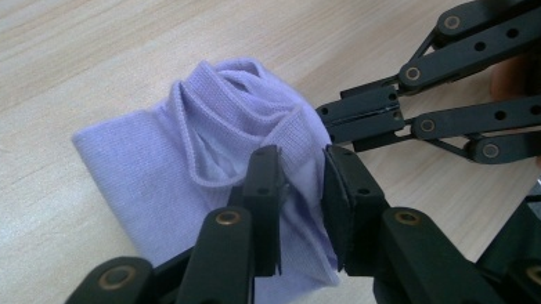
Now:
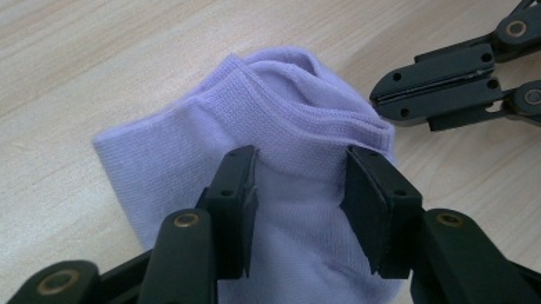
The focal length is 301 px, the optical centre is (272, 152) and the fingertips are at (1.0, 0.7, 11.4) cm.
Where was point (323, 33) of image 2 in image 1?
[278, 51]
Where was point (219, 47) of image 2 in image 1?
[187, 61]
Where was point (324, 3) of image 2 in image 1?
[280, 25]
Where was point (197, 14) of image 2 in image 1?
[167, 32]
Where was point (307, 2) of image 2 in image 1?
[265, 24]
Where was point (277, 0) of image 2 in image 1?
[238, 22]
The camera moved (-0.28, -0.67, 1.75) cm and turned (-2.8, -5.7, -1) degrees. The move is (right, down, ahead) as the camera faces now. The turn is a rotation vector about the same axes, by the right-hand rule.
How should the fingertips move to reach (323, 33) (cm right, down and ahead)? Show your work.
Same point in image 1: (278, 51)
Lens distortion: small, but the point shifts too little to triangulate reliably
Depth ~ 13.1 cm
Right of the camera = (x - centre x) * depth / focal length = (323 - 272) * 13.1 / 301 = 2.2 cm
Down from the camera = (y - centre y) * depth / focal length = (33 - 152) * 13.1 / 301 = -5.2 cm
From the fingertips = (right, down, depth) - fingertips = (2.2, -5.2, 13.1) - (1.0, 0.7, 11.4) = (1.2, -5.9, 1.7) cm
Between the fingers? no
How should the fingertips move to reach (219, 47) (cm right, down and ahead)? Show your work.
Same point in image 1: (187, 61)
Lens distortion: small
With the camera's turn undone = (187, 61) rotated by (2.8, 5.7, 1) degrees = (219, 46)
Parallax in y = 46 - 47 = -1 px, too small to triangulate
Depth ~ 12.0 cm
Right of the camera = (x - centre x) * depth / focal length = (219 - 272) * 12.0 / 301 = -2.1 cm
Down from the camera = (y - centre y) * depth / focal length = (47 - 152) * 12.0 / 301 = -4.2 cm
From the fingertips = (right, down, depth) - fingertips = (-2.1, -4.2, 12.0) - (1.0, 0.7, 11.4) = (-3.1, -4.9, 0.6) cm
Between the fingers? no
